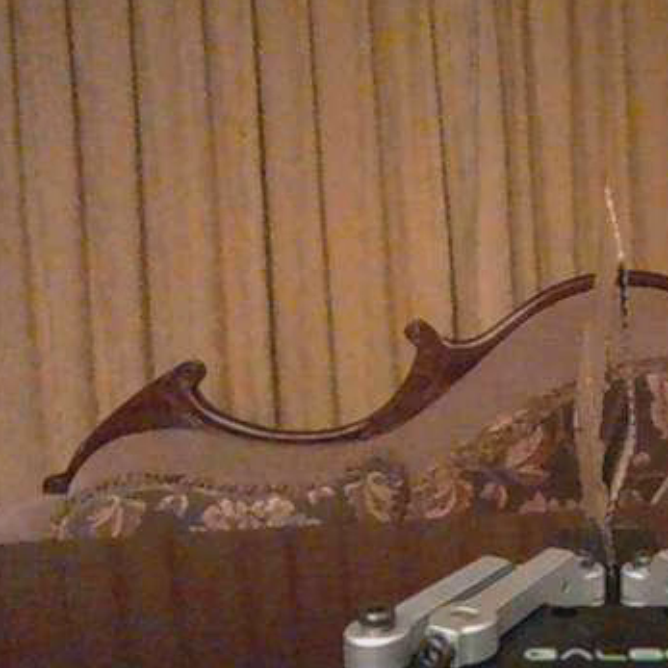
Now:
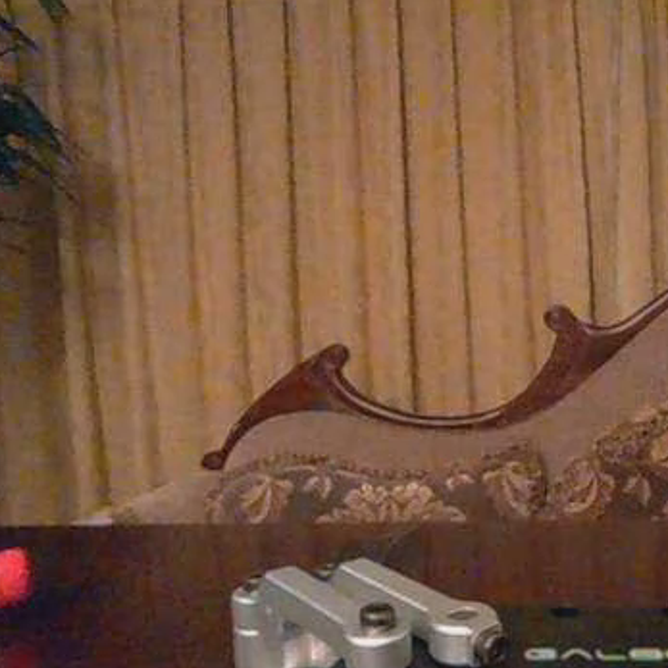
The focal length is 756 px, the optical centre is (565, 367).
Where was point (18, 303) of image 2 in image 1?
out of view
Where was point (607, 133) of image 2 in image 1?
[466, 152]
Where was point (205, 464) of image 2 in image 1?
[46, 488]
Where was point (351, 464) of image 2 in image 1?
[209, 482]
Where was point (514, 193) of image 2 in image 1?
[376, 208]
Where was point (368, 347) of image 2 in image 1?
[226, 363]
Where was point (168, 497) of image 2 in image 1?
[4, 524]
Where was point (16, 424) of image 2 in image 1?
out of view
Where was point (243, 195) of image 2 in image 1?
[86, 205]
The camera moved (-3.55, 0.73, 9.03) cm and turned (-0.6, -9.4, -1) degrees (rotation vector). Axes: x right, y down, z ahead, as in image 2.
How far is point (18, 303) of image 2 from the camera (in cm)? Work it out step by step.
Same point in image 1: out of view, so can't triangulate
Estimated depth ≈ 237.5 cm
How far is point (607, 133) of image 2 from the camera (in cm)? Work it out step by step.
Same point in image 1: (466, 152)
Lens distortion: small
With the camera's turn undone = (466, 152) rotated by (0.6, 9.4, 1) degrees = (594, 144)
Parallax in x = 594 − 607 = -13 px
Pixels from centre = 594 − 565 = 29 px
Depth = (focal length × move right − pixels from centre × move ahead) / parallax = (756 × (-3.55) − 29 × 9.03) / (-13) = (-2683.8 − 261.87) / (-13) = -2945.67 / (-13) = 226.6 cm
